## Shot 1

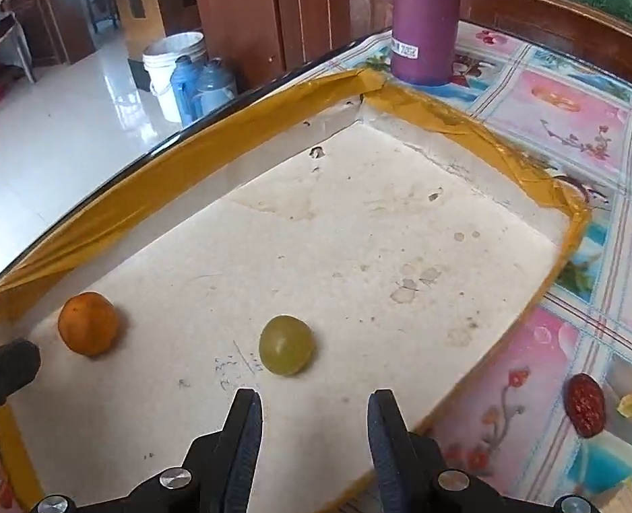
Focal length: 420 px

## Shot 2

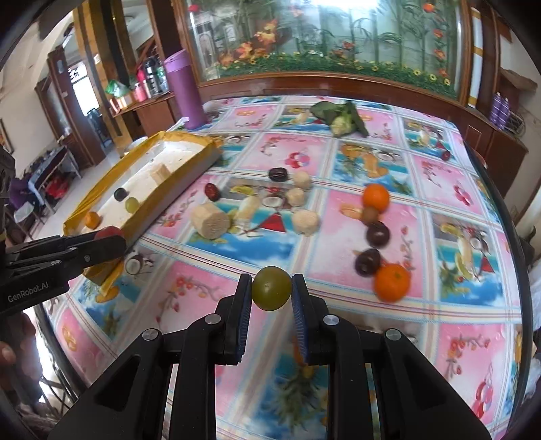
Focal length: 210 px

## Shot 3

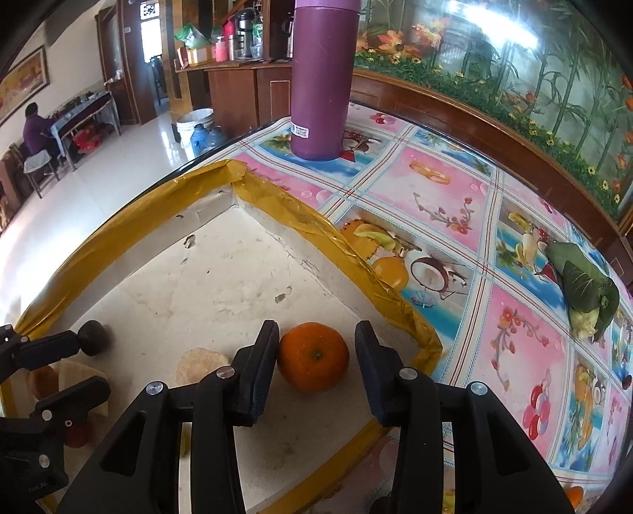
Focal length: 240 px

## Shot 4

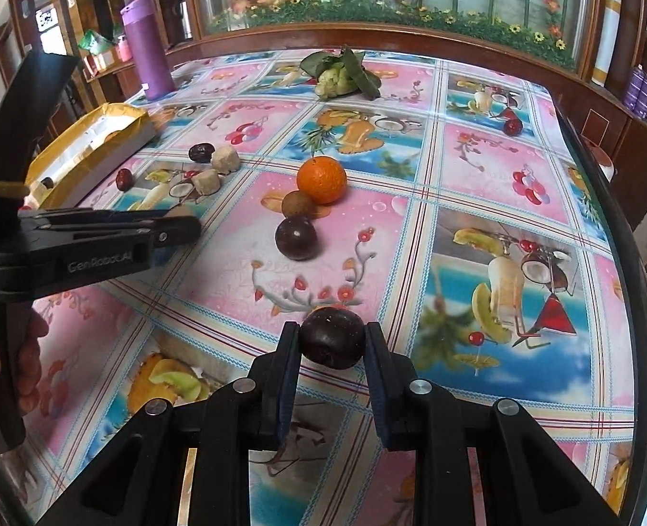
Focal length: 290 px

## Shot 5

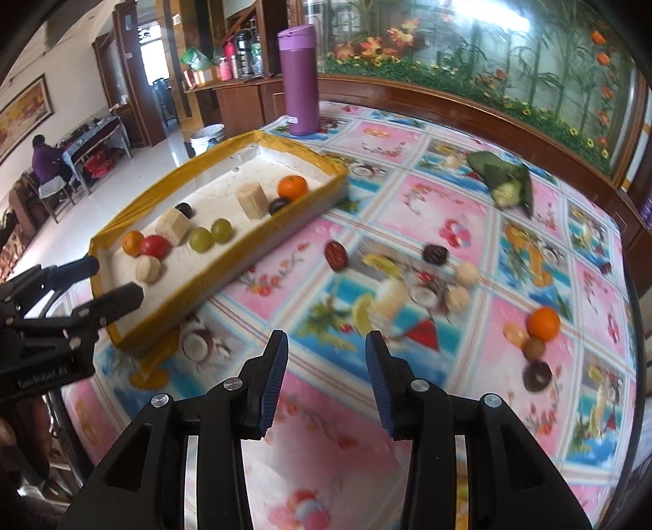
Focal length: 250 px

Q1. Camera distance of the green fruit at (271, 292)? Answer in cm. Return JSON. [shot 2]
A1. {"result_cm": 11.2}

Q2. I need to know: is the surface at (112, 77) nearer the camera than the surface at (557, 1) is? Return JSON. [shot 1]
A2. {"result": false}

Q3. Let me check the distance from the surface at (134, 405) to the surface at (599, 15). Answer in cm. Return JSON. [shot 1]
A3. {"result_cm": 124.2}

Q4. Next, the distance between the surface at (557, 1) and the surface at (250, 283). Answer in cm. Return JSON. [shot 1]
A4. {"result_cm": 113.5}

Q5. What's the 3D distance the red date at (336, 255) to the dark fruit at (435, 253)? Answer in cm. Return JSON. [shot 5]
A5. {"result_cm": 9.1}

